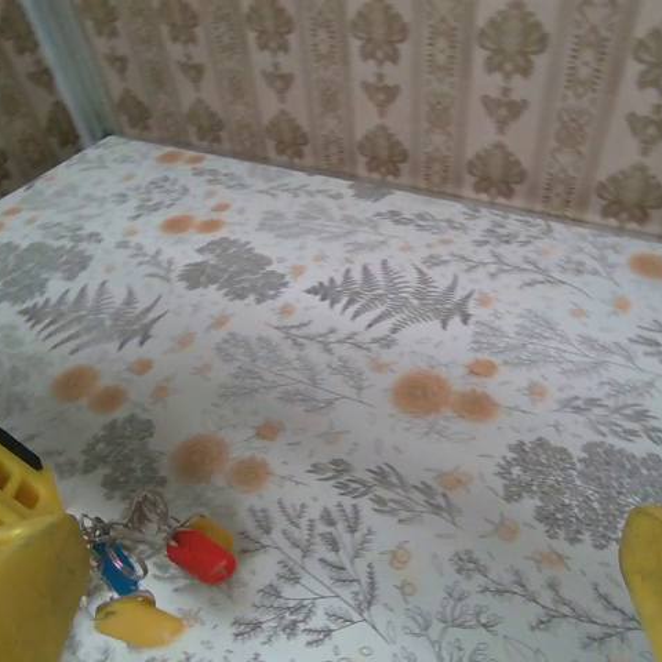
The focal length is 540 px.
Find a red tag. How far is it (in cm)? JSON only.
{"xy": [192, 550], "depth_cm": 29.9}
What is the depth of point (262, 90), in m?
0.688
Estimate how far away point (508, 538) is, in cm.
33.3
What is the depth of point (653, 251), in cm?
51.9
